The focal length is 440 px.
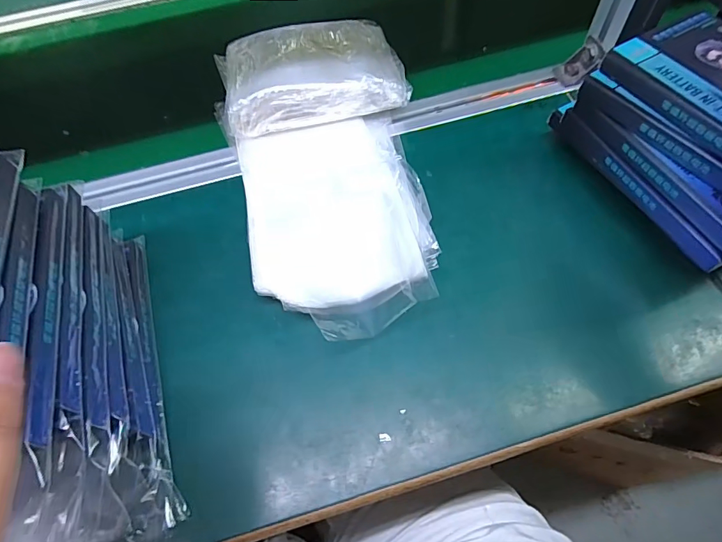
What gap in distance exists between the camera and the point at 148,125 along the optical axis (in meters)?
0.543

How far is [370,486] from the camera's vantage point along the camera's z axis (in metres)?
0.281

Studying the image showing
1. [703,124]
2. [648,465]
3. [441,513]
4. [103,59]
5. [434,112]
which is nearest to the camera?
[703,124]

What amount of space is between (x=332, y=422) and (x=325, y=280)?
0.107 m

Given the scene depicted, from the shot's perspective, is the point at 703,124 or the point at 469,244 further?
the point at 469,244

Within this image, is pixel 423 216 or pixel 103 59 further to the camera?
pixel 103 59

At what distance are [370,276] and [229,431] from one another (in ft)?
0.502

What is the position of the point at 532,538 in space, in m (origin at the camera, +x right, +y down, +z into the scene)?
(0.151, 0.235, 0.381)

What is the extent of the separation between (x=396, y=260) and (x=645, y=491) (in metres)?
0.878

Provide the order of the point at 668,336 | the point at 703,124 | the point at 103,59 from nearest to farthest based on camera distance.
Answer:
1. the point at 703,124
2. the point at 668,336
3. the point at 103,59

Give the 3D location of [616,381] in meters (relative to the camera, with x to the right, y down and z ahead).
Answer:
(0.179, 0.077, 0.305)

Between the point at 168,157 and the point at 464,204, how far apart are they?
1.145 ft

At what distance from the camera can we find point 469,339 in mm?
328

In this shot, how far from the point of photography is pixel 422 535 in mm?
383

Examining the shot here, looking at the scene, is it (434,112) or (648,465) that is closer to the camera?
(434,112)

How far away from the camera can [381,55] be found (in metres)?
0.430

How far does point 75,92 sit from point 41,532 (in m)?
0.442

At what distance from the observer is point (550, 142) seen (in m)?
0.411

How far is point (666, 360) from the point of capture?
0.310 m

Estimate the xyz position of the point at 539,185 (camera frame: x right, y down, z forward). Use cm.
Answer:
(16.1, -7.8, 39.4)

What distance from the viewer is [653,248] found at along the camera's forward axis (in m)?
0.343

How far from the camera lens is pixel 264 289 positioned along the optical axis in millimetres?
329

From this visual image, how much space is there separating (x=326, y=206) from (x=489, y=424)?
21.7 cm
